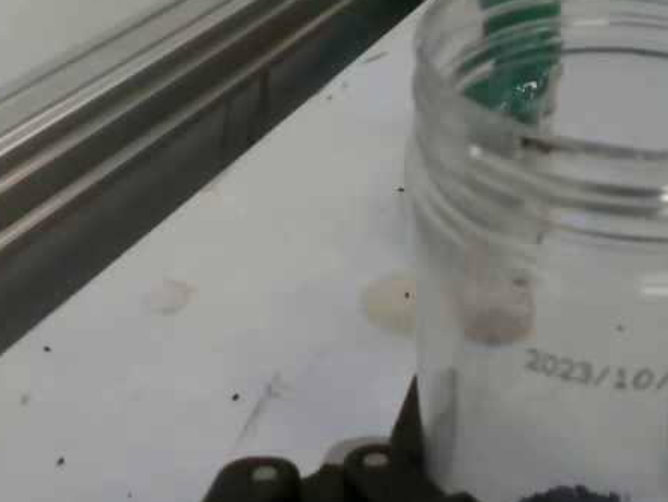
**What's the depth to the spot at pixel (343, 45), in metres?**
0.885 m or so.

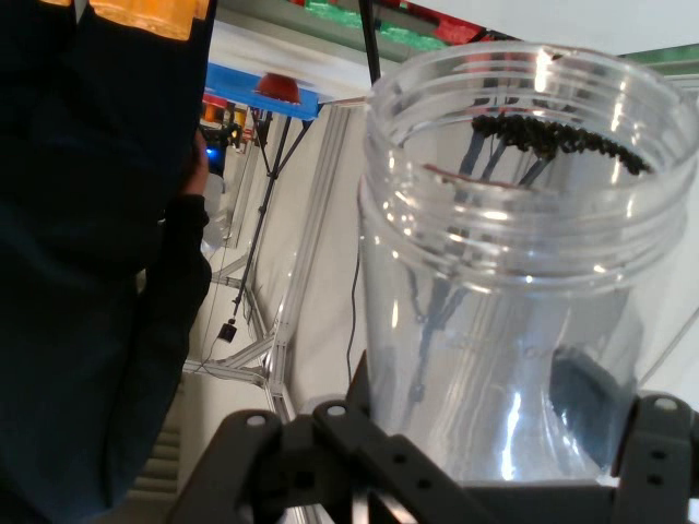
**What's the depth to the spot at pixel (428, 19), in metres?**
1.048 m or so.

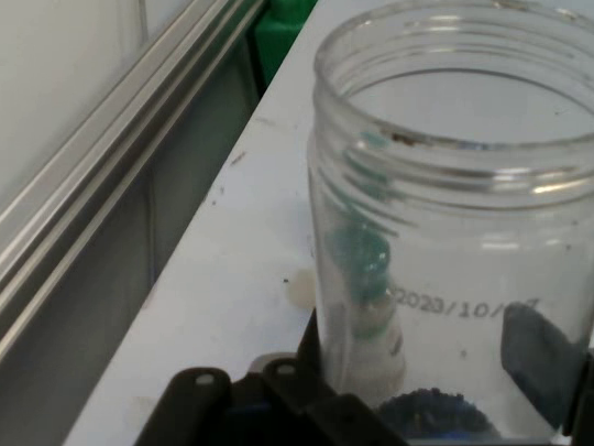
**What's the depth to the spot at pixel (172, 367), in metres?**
0.403 m or so.

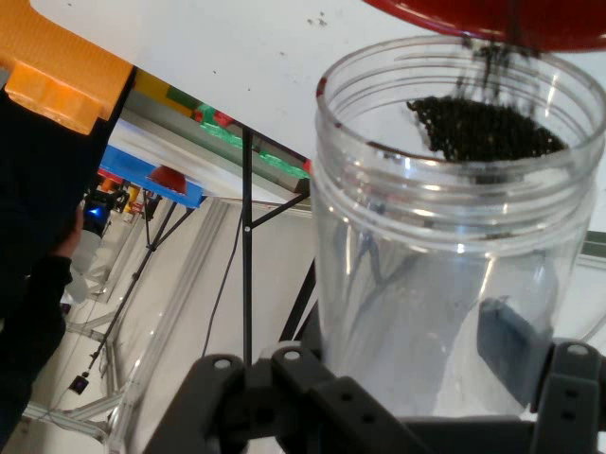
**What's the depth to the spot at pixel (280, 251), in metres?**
2.099 m or so.

